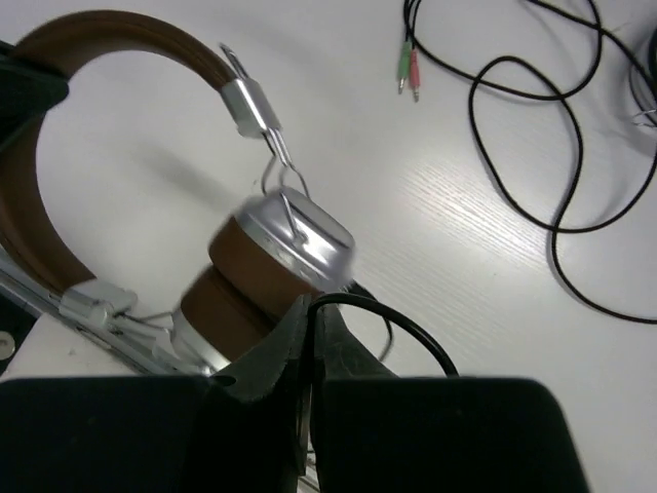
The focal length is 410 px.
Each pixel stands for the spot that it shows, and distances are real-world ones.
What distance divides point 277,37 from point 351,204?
0.183 m

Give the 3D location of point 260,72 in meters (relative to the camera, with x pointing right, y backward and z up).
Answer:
(-0.070, -0.400, 0.176)

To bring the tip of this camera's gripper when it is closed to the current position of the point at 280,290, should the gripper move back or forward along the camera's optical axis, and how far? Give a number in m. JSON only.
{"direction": "forward", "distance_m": 0.038}

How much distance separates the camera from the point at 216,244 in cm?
19.5

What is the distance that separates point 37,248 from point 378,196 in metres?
0.276

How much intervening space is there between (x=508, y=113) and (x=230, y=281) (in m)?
0.330

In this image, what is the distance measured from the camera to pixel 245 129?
0.191m

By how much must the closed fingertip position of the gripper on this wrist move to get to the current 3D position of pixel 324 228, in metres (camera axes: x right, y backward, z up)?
(0.002, -0.052, 0.030)

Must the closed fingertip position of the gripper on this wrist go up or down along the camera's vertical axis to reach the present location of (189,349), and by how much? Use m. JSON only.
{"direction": "down", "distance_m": 0.029}

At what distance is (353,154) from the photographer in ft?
1.295

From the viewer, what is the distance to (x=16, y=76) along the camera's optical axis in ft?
0.579

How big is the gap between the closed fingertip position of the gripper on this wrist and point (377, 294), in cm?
24.8

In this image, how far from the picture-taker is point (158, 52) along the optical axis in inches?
7.28

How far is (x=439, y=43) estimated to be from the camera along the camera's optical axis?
393 mm

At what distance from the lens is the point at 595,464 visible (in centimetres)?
37.7

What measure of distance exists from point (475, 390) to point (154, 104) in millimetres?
446

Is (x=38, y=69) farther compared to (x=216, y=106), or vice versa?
(x=216, y=106)

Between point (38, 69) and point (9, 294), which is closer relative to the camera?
point (38, 69)

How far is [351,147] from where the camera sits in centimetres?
39.5

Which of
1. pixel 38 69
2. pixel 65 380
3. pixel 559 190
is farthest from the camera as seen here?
pixel 559 190

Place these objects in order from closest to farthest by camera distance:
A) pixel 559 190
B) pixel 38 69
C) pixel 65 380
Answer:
pixel 65 380, pixel 38 69, pixel 559 190

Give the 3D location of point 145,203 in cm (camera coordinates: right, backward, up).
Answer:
(-18.5, -40.3, 4.6)

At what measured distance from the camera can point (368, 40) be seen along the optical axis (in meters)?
0.396

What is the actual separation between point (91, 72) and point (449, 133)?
36.4cm

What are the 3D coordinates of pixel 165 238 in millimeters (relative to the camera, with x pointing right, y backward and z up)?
(-163, -401, 11)

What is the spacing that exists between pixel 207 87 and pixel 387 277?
25.9 cm

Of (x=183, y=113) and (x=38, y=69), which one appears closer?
(x=38, y=69)
